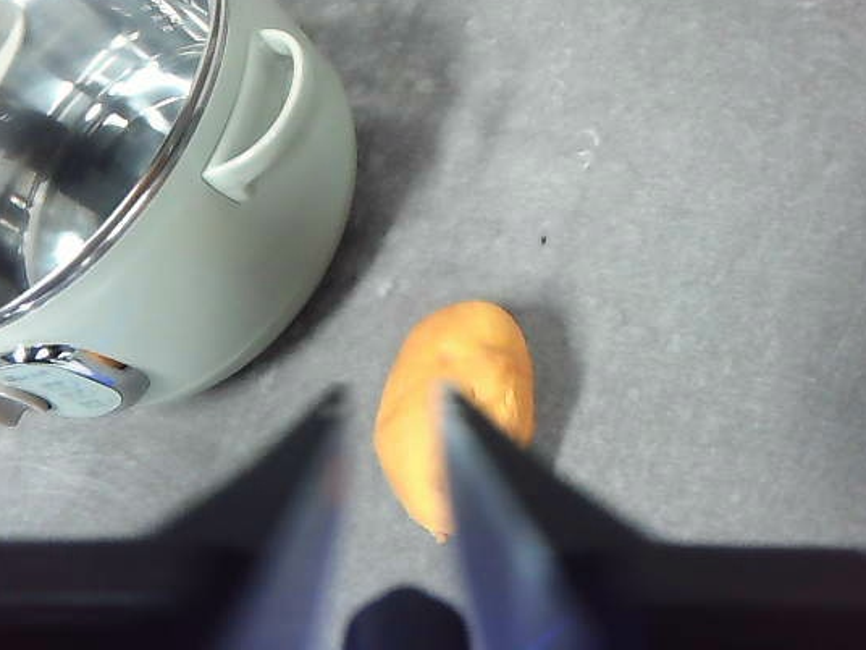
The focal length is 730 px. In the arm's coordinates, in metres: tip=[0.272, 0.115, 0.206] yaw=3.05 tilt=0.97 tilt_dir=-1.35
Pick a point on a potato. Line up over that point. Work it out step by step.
Potato: at (467, 346)
Where the gripper would land: (592, 557)
Gap right in the picture ≈ -0.030 m
Gap up in the picture ≈ 0.074 m
Picture right, in the arm's axes = (cos(yaw), sin(yaw)) = (cos(3.05), sin(3.05)) = (-0.996, 0.091)
Picture up, in the arm's axes = (-sin(yaw), cos(yaw)) = (-0.091, -0.996)
Move = gap right · picture right + gap up · picture up = -0.030 · (-0.996, 0.091) + 0.074 · (-0.091, -0.996) = (0.023, -0.076) m
Target = tip + move = (0.272, 0.115) + (0.023, -0.076) = (0.295, 0.039) m
Distance to move = √(0.023² + (-0.076)²) = 0.079 m
Already lined up (within 0.02 m)? 0.079 ≥ 0.02, so no
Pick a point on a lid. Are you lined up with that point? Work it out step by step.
Lid: at (21, 177)
Where the gripper would land: (592, 557)
Gap right in the picture ≈ -0.303 m
Gap up in the picture ≈ 0.222 m
Picture right, in the arm's axes = (cos(yaw), sin(yaw)) = (cos(3.05), sin(3.05)) = (-0.996, 0.091)
Picture up, in the arm's axes = (-sin(yaw), cos(yaw)) = (-0.091, -0.996)
Move = gap right · picture right + gap up · picture up = -0.303 · (-0.996, 0.091) + 0.222 · (-0.091, -0.996) = (0.282, -0.249) m
Target = tip + move = (0.272, 0.115) + (0.282, -0.249) = (0.554, -0.134) m
Distance to move = √(0.282² + (-0.249)²) = 0.376 m
Lined up (within 0.02 m)? 0.376 ≥ 0.02, so no
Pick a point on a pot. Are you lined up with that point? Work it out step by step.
Pot: at (112, 136)
Where the gripper would land: (592, 557)
Gap right in the picture ≈ -0.239 m
Gap up in the picture ≈ 0.236 m
Picture right, in the arm's axes = (cos(yaw), sin(yaw)) = (cos(3.05), sin(3.05)) = (-0.996, 0.091)
Picture up, in the arm's axes = (-sin(yaw), cos(yaw)) = (-0.091, -0.996)
Move = gap right · picture right + gap up · picture up = -0.239 · (-0.996, 0.091) + 0.236 · (-0.091, -0.996) = (0.217, -0.257) m
Target = tip + move = (0.272, 0.115) + (0.217, -0.257) = (0.489, -0.142) m
Distance to move = √(0.217² + (-0.257)²) = 0.336 m
Lined up (within 0.02 m)? 0.336 ≥ 0.02, so no
